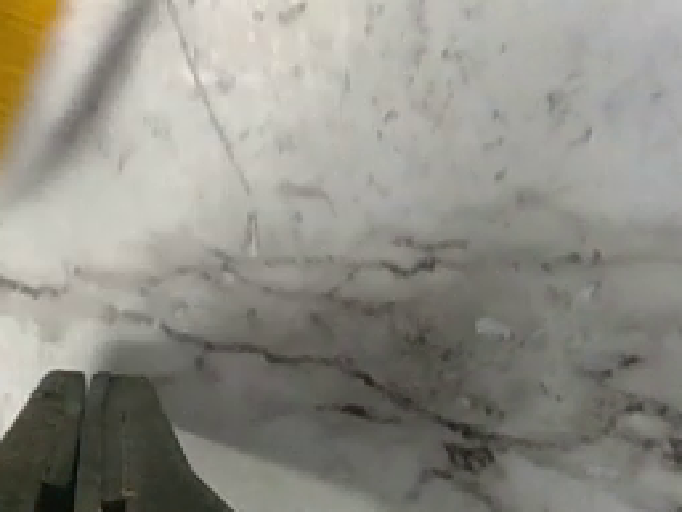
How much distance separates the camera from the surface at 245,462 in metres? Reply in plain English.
The camera is 0.150 m from the surface at 245,462.
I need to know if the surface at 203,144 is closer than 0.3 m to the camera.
Yes.
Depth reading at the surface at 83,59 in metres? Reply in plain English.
Roughly 0.124 m.
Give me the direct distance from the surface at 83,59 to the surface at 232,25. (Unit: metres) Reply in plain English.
Around 0.017 m, point to point.
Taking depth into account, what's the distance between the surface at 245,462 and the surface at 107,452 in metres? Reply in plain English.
That's roughly 0.042 m.
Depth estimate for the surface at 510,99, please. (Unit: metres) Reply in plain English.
The depth is 0.117 m.
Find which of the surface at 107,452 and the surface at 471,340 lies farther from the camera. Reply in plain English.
The surface at 471,340 is the more distant one.
